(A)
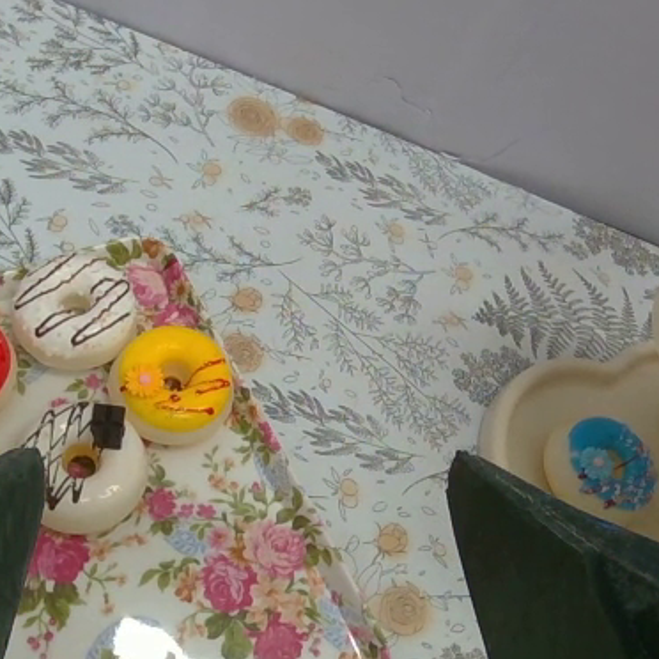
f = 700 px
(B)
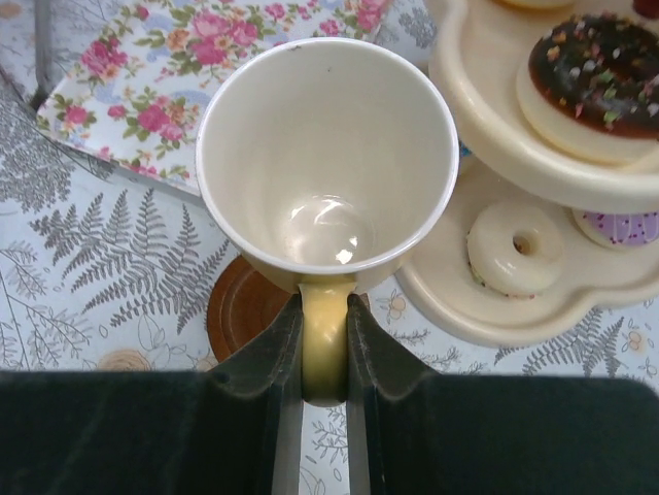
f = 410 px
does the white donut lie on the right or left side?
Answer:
right
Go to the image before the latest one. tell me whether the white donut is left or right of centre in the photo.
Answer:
left
